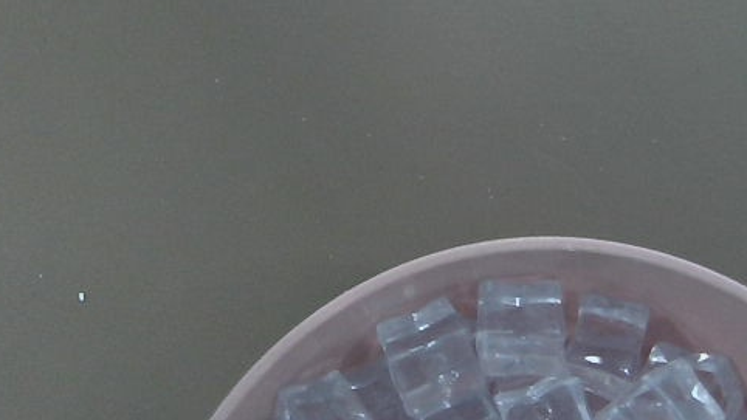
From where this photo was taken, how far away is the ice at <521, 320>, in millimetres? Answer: About 201 mm from the camera.
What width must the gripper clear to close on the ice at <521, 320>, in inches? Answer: About 1.0 in.
